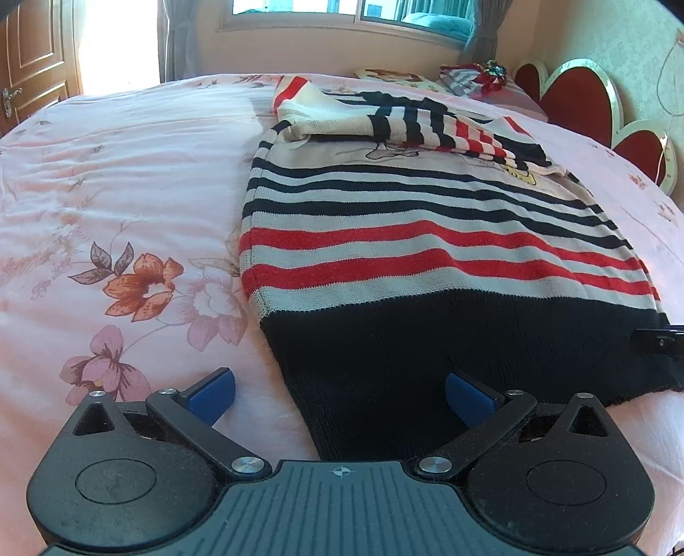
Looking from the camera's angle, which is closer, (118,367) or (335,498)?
(335,498)

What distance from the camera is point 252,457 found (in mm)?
64

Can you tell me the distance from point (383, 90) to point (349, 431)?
627 mm

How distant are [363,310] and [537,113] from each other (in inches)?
67.81

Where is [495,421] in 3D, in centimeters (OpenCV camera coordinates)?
(4.2, 3.5, 7.7)

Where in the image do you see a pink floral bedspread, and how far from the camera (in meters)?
(128, 193), 0.240 meters

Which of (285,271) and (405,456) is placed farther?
(285,271)

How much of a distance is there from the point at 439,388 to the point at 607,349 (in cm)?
14.8

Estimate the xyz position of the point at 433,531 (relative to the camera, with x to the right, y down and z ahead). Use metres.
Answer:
(0.015, 0.040, 0.042)

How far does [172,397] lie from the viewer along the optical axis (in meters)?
0.09

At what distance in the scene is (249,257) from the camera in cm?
18.9

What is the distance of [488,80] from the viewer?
125.1 centimetres

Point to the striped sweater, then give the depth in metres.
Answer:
(428, 257), 0.202 metres

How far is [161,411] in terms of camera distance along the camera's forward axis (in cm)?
7.8

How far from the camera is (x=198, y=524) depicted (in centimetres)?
4.1

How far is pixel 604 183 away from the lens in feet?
1.45

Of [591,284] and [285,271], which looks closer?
[285,271]

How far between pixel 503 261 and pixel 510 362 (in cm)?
8.8

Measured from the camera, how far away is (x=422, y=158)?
1.057ft
